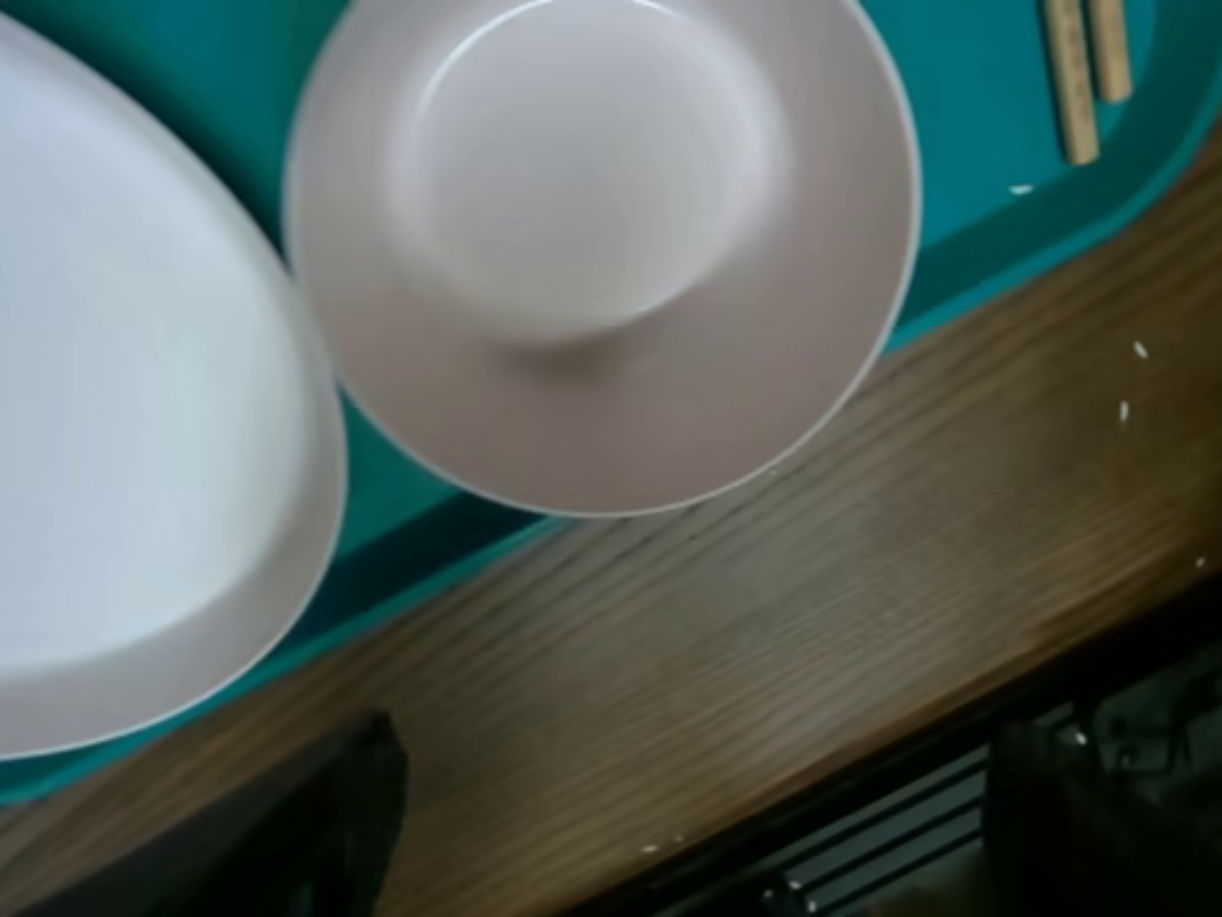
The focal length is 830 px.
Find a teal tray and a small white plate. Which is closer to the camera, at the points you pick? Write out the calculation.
Teal tray: at (204, 59), depth: about 16.8 cm
Small white plate: at (607, 177), depth: about 19.3 cm
Comparison: 16.8 < 19.3
Closer: teal tray
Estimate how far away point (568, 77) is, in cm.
18.1
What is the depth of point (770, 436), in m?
0.189
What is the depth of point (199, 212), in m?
0.173
